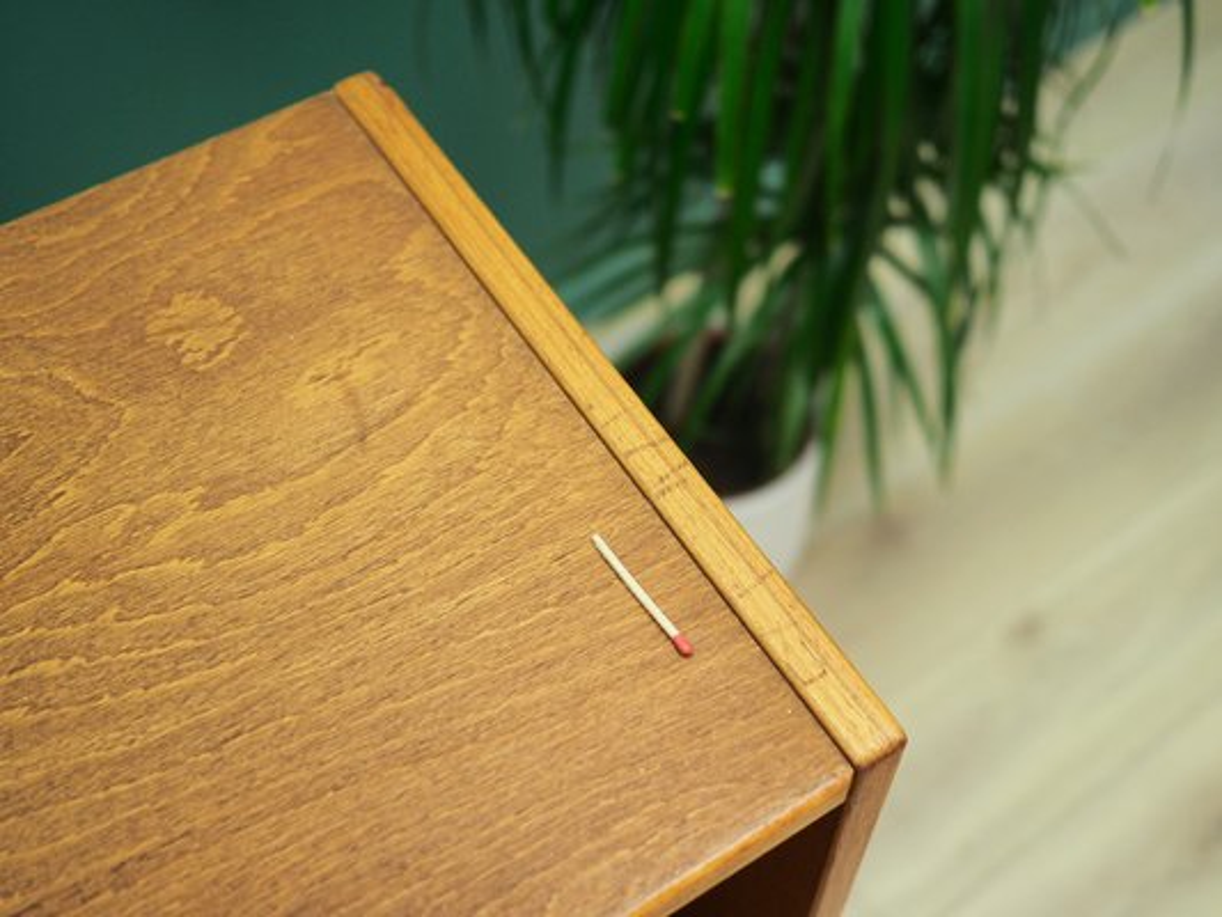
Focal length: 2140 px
Give me the depth of point (514, 711). Report lengths in cm.
Answer:
~56.2 cm
Give me the depth of the wooden trim strip. Report lengths in cm.
Answer:
~60.3 cm
Give the 3D distance separating the wooden trim strip at (652, 473) and the wooden match stick at (645, 599). Report lengths in cm.
Answer:
~4.2 cm
Could you estimate how far the wooden match stick is from the camera? Report lengths in cm.
Answer:
~57.9 cm
Estimate the distance between the camera and point (700, 601). Report lengths in cm.
Answer:
~58.1 cm
Report the depth value at point (835, 670). Report lengths in cm.
Answer:
~57.3 cm
